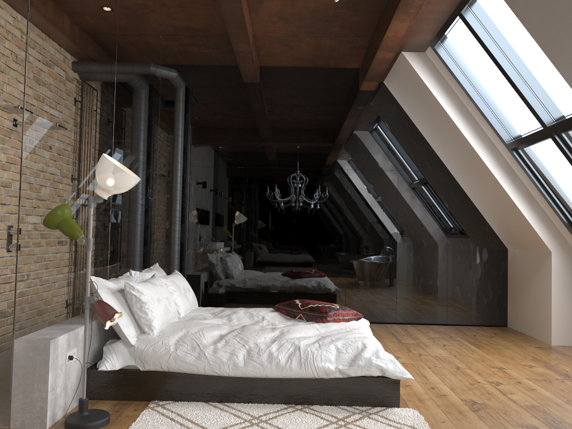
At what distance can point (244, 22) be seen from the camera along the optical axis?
186 inches

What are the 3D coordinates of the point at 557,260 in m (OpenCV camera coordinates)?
(2.94, 0.49, 5.38)

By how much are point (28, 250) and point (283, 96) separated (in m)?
4.33

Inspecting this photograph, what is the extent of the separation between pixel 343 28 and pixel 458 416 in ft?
13.1

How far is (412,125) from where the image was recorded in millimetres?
6552

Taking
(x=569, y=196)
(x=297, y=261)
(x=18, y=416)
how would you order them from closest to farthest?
(x=18, y=416) < (x=569, y=196) < (x=297, y=261)

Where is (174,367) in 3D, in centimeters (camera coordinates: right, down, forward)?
(-74, 100, 325)

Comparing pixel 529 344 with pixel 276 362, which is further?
pixel 529 344

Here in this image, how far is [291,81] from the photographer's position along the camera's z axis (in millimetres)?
6597

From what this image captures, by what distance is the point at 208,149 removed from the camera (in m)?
6.58

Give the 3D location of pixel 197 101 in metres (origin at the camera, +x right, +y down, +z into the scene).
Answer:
(-1.18, -1.50, 6.60)

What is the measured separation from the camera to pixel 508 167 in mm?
5424

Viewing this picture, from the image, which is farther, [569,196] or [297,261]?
[297,261]

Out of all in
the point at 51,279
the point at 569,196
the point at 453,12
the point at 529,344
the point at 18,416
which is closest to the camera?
the point at 18,416

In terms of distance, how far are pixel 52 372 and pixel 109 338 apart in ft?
2.89

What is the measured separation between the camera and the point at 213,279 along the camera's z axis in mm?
6504

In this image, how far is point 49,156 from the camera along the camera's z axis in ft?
10.4

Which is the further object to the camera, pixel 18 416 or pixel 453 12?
pixel 453 12

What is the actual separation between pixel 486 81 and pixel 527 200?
1430 millimetres

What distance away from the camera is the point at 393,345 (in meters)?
5.15

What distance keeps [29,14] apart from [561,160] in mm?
4488

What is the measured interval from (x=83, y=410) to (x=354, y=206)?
4.37 m

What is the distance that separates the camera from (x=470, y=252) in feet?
21.2
